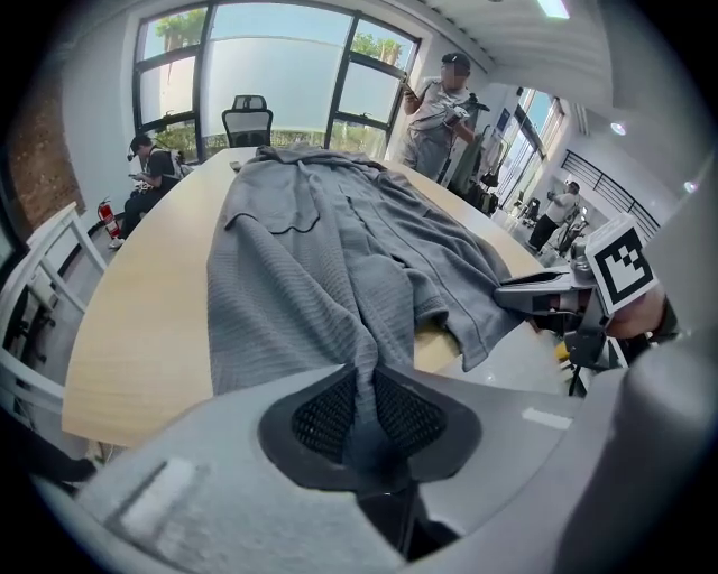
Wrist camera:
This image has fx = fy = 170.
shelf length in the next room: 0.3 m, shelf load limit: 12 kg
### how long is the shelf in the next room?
the shelf in the next room is 0.3 m long.

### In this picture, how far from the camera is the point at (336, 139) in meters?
The camera is 1.885 meters from the point at (336, 139).

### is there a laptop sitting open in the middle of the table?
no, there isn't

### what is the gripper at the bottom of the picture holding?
part of a grey garment

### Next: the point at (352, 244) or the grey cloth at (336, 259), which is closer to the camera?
The grey cloth at (336, 259), I think.

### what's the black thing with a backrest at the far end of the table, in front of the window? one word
chair

